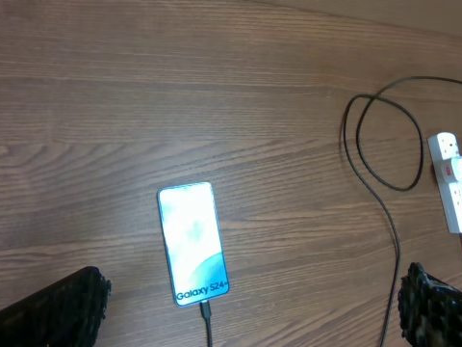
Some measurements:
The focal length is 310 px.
### What is the true length of the phone at (190, 221), not its size in pixels (inches)?
6.1 in

### What distance separates the phone at (190, 221) from the camera (inches)?
17.0 in

### I'm curious how wide the phone at (190, 221) is. I need it in inches.
3.0 in

